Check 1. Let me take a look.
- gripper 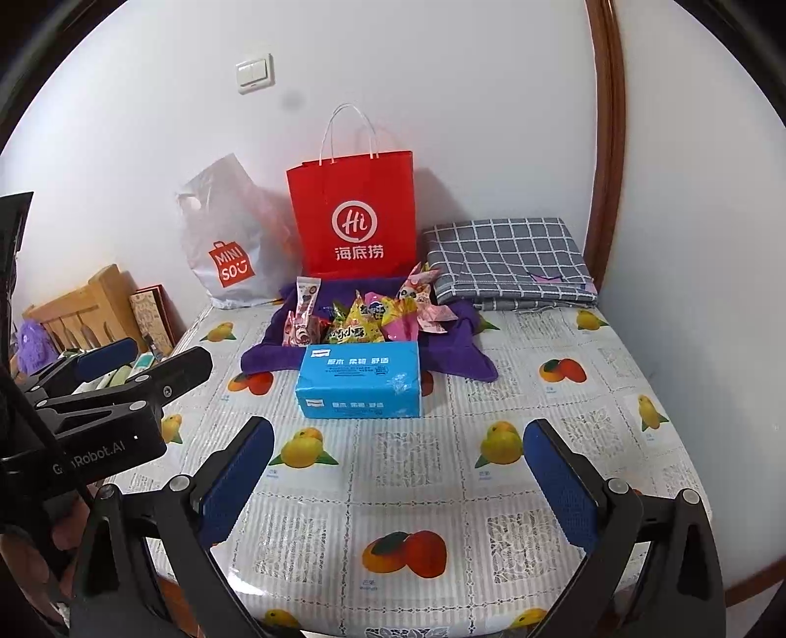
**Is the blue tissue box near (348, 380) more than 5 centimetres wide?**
Yes

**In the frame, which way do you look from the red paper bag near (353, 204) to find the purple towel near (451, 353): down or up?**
down

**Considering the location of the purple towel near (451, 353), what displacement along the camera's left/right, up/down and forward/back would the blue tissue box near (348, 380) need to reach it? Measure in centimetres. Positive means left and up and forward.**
(-13.6, 2.9, 6.4)

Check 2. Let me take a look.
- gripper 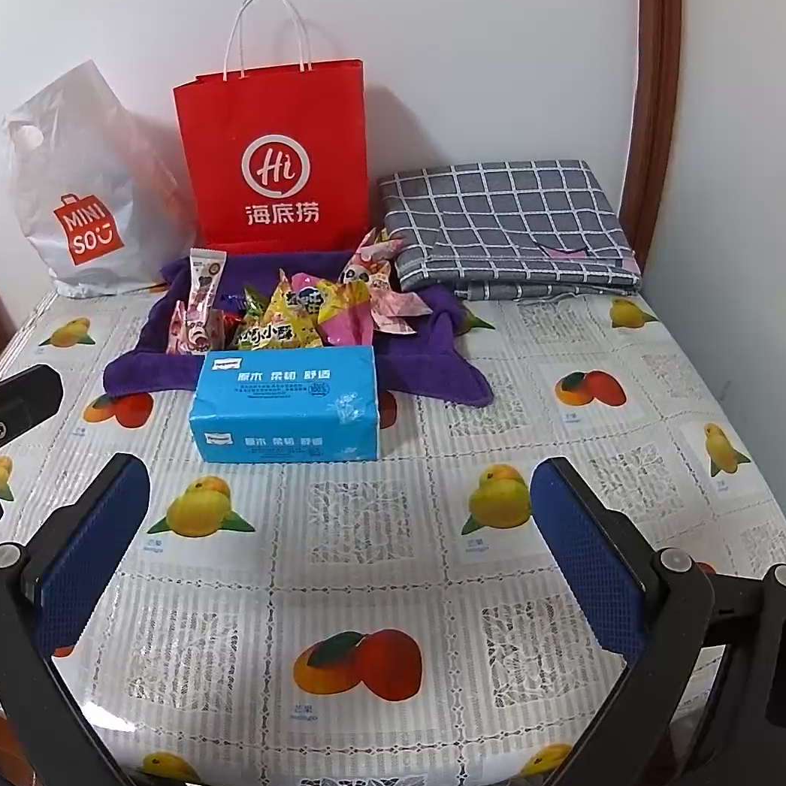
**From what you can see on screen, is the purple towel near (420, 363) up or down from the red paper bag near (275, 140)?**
down

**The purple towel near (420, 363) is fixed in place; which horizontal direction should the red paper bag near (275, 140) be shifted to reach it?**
right

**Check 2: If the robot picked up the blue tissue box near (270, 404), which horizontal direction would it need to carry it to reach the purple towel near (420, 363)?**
right

